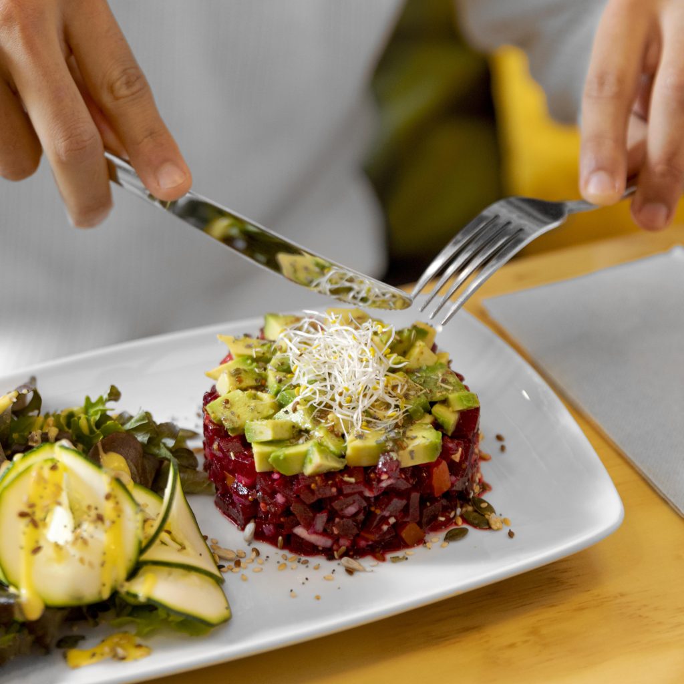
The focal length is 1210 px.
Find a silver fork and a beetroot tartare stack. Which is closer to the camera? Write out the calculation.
Silver fork: pixel (493, 245), depth ≈ 45.9 cm
Beetroot tartare stack: pixel (340, 434), depth ≈ 40.7 cm
Comparison: 40.7 < 45.9
Closer: beetroot tartare stack
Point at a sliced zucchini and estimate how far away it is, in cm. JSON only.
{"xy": [179, 534], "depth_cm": 38.5}
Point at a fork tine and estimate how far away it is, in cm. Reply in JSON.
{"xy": [475, 263], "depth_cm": 45.5}
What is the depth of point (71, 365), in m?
0.49
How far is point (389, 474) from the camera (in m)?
0.40
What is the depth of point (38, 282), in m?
0.57
